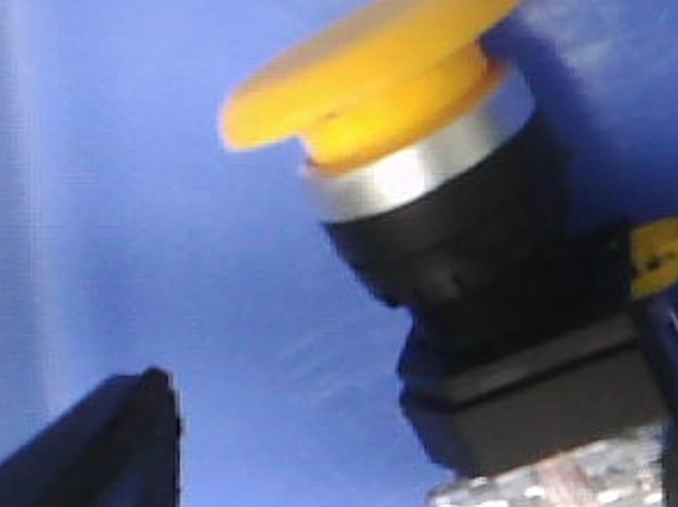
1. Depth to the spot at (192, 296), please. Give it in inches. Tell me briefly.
Looks like 6.9 inches.
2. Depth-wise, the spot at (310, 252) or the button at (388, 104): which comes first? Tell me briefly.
Going with the button at (388, 104).
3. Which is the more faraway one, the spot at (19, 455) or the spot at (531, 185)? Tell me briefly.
The spot at (531, 185) is farther.
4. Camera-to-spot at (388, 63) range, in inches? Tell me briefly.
4.5 inches.
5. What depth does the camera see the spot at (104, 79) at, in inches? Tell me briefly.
About 6.5 inches from the camera.
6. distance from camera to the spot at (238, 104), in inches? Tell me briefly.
The spot at (238, 104) sits about 5.0 inches away.
